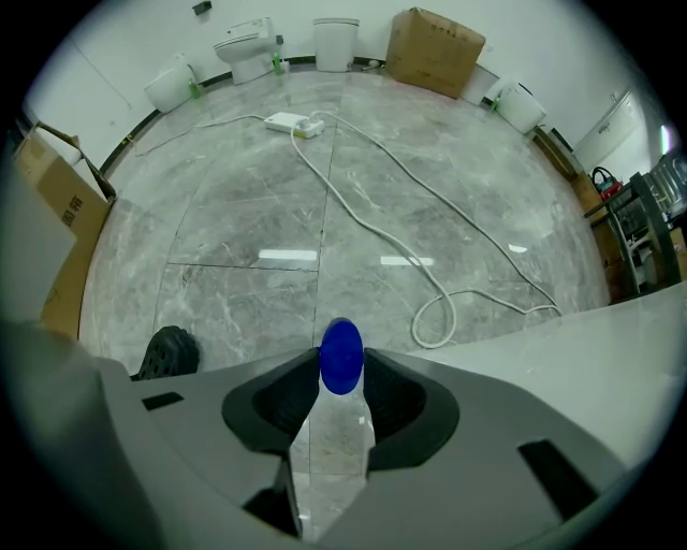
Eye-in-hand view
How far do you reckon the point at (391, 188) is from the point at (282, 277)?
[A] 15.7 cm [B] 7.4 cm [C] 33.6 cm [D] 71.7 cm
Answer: C
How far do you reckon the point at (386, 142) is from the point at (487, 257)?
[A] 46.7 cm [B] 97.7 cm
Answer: A
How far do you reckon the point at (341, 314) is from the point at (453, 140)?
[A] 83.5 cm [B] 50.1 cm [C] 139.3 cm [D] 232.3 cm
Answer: A
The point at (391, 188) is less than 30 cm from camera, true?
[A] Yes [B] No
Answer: B
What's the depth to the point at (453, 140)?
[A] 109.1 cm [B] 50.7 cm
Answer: B
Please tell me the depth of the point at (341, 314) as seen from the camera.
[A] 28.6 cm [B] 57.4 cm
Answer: A
